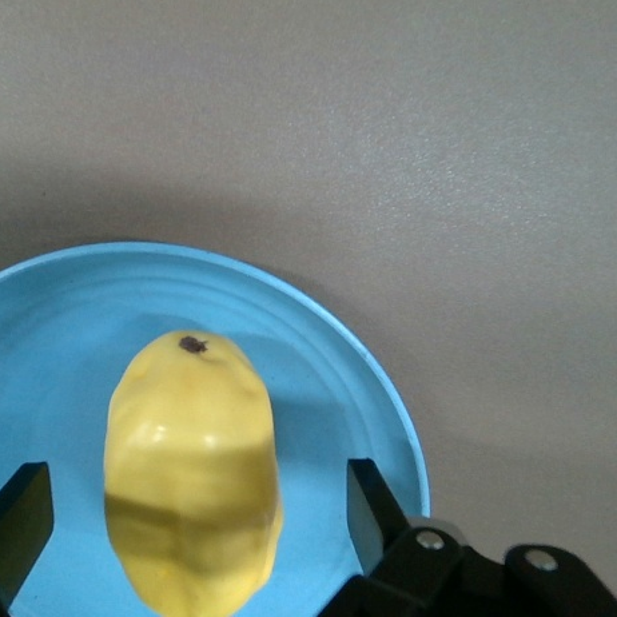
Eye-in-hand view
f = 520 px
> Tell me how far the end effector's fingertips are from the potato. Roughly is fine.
approx. 0.04 m
